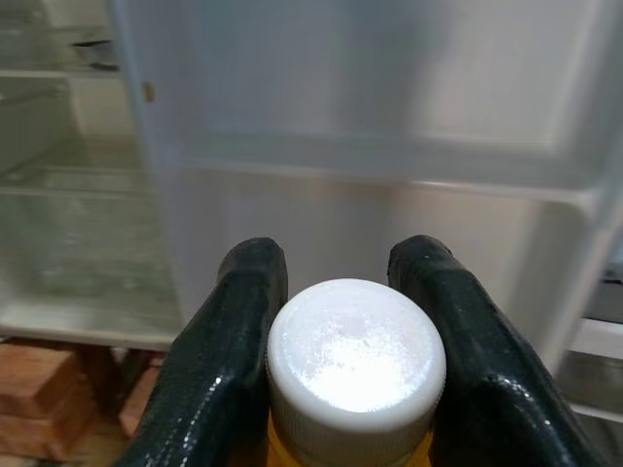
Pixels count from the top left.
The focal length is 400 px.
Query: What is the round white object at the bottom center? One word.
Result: Cap
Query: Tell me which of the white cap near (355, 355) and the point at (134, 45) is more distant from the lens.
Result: The point at (134, 45)
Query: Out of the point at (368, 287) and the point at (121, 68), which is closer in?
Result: The point at (368, 287)
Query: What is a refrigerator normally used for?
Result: Keeping food and drinks cold
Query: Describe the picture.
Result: Two black gripper fingers hold an orange bottle with a white lid in front of an open, mostly empty refrigerator, with reddish-brown blocks at the lower left.
